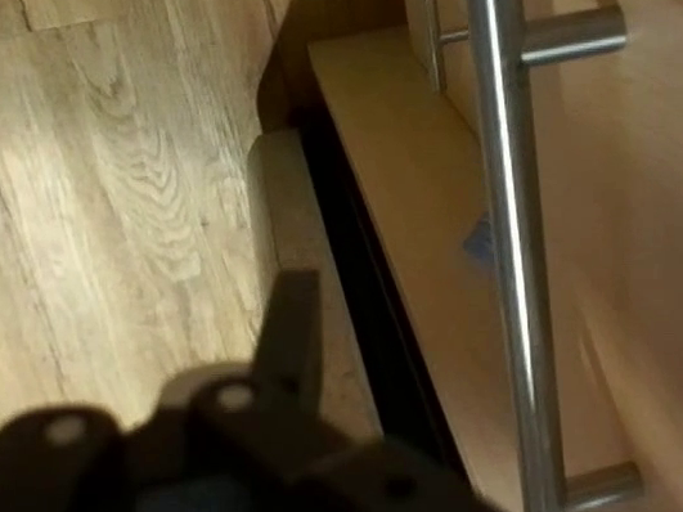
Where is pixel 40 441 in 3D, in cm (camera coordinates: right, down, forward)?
(-3.3, 2.0, 10.8)

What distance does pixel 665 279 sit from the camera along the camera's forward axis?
19.7cm

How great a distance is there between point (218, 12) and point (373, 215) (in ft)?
1.403

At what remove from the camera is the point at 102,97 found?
0.958 metres

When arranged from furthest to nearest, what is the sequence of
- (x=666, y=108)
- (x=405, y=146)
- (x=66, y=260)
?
(x=66, y=260) > (x=405, y=146) > (x=666, y=108)

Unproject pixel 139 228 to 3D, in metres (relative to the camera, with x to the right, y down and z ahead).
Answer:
(-0.217, -0.031, 1.031)

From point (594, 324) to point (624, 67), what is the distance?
0.084 m

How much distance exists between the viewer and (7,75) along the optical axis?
93.6 centimetres

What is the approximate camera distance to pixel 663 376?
0.696ft

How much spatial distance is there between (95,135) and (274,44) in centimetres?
20.6

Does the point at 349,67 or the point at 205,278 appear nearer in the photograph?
the point at 349,67

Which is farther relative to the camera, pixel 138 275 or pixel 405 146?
pixel 138 275

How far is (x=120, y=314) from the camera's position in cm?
107.6

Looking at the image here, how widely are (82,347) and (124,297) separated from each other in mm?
79

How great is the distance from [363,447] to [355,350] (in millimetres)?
461

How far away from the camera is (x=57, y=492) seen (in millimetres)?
100

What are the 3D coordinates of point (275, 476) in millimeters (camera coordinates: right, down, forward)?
(-7, 23, 100)

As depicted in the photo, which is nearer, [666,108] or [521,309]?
[666,108]

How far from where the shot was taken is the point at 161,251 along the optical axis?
1046 mm

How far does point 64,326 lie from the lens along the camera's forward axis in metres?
1.073

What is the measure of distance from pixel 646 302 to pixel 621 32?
0.063 metres

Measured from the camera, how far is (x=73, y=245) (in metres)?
1.029

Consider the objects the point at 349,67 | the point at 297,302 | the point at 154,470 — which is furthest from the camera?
the point at 349,67
